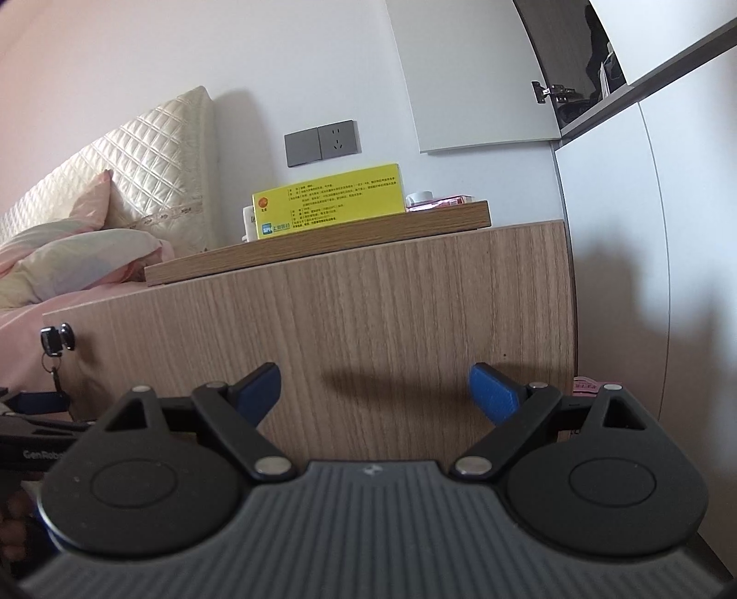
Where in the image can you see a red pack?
[442, 202]

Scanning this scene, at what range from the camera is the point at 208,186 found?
0.732 metres

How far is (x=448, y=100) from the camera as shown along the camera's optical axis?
2.330 feet

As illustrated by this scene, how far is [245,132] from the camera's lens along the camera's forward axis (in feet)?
2.576

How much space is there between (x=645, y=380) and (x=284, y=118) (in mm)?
981

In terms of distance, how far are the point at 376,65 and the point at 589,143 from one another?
0.540m

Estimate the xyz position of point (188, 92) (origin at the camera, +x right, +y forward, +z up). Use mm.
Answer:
(-490, 699, 506)

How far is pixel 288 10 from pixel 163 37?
470 mm

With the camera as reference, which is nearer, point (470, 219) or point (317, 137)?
point (470, 219)

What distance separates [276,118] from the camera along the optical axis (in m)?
0.775

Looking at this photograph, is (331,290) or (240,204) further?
(240,204)

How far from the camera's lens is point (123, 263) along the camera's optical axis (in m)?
0.485

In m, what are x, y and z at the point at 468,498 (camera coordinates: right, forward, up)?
(0.016, 0.047, -0.036)

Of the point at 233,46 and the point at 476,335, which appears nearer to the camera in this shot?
the point at 476,335

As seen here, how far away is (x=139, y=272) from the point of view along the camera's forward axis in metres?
0.592

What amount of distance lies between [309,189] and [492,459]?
33.1 cm

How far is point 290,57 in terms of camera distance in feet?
2.462

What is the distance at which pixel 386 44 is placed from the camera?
0.724 metres
